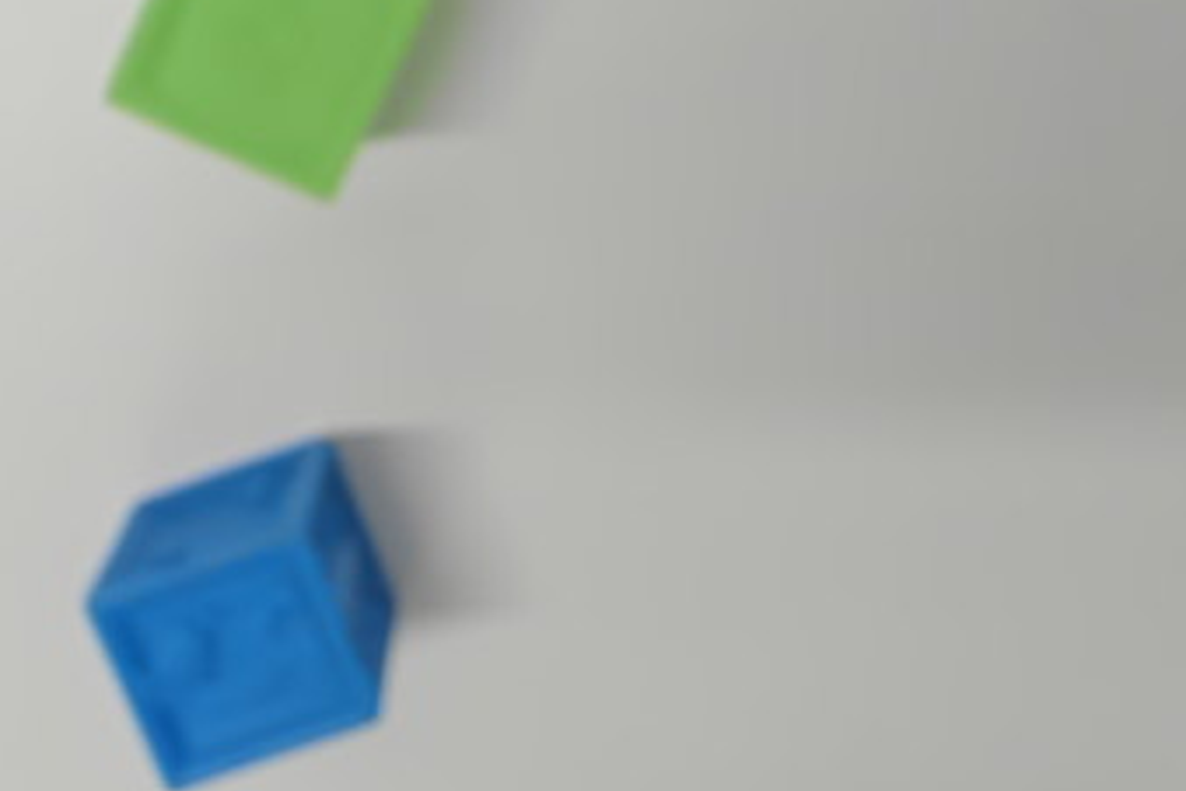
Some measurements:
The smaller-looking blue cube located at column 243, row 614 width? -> approx. 2.9 inches
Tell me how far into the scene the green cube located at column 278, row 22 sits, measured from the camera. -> approx. 14.8 inches
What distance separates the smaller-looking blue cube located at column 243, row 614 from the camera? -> approx. 16.0 inches
